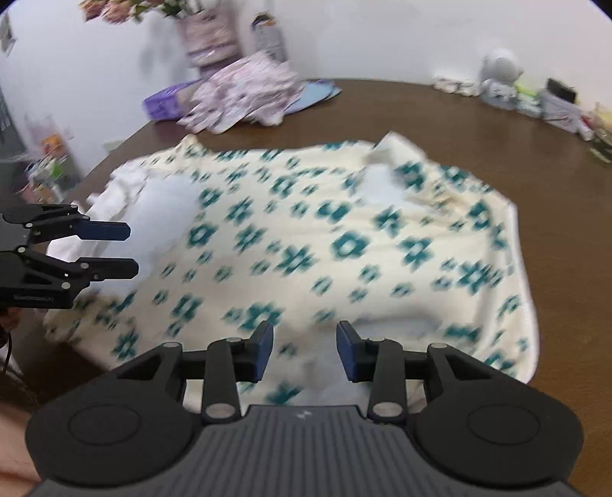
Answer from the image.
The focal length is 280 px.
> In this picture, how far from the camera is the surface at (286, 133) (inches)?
approximately 15.9 in
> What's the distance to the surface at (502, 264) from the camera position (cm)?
approximately 20.0 cm
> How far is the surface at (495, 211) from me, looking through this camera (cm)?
approximately 21.4 cm
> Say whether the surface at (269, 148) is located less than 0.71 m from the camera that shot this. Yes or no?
yes
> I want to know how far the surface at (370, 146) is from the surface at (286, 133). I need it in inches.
approximately 6.1 in
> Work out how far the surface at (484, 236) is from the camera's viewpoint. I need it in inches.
approximately 8.6 in
